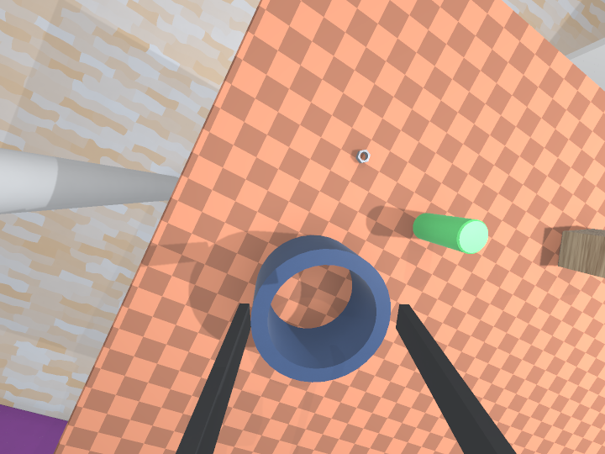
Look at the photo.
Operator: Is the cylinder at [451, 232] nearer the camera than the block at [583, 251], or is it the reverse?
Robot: cylinder
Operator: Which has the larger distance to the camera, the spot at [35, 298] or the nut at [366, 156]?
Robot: spot at [35, 298]
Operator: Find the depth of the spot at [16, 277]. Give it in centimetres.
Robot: 83.6
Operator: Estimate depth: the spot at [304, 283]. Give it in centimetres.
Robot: 19.9
